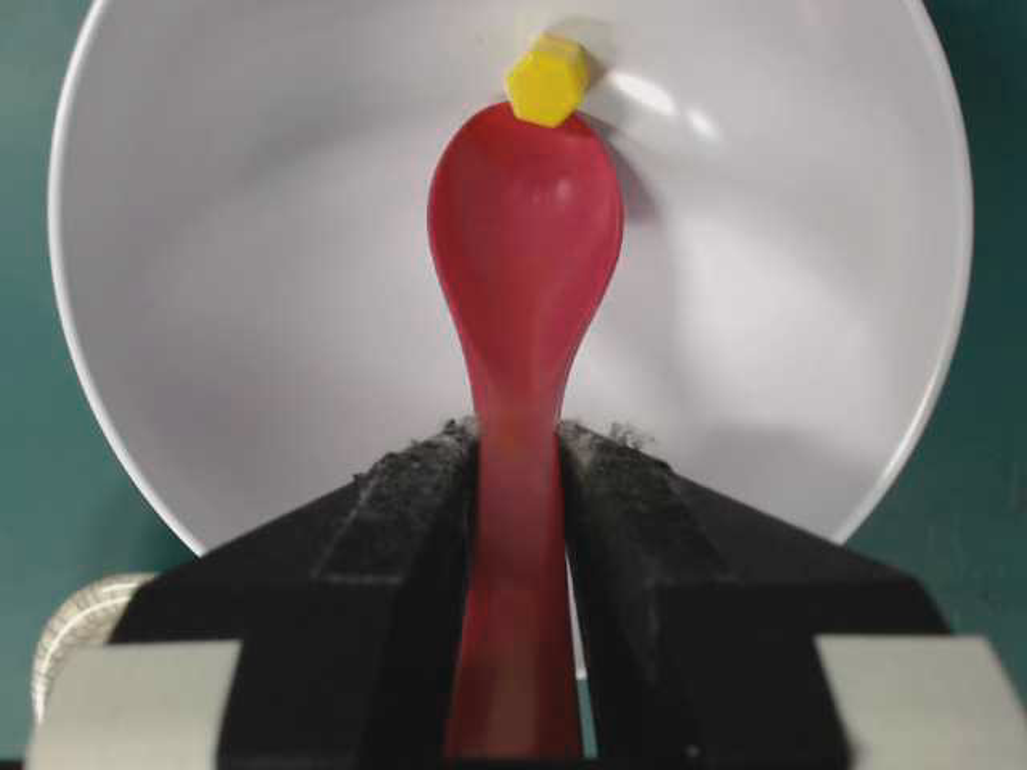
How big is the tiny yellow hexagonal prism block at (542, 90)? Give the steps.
Physical span: about 1.8 cm
Edges: (518, 117), (581, 47)
Span in pixels = sqrt((581 - 518)^2 + (117 - 47)^2) = 94 px
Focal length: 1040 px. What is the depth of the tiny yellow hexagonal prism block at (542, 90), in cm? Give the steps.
Distance from the camera = focal length * physical span / span in pixels = 1040 * 1.8 / 94 = 19.9 cm
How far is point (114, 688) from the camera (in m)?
0.075
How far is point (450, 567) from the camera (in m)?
0.119
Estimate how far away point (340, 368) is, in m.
0.226
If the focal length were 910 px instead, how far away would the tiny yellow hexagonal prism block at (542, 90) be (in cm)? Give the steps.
Distance from the camera = focal length * physical span / span in pixels = 910 * 1.8 / 94 = 17.4 cm
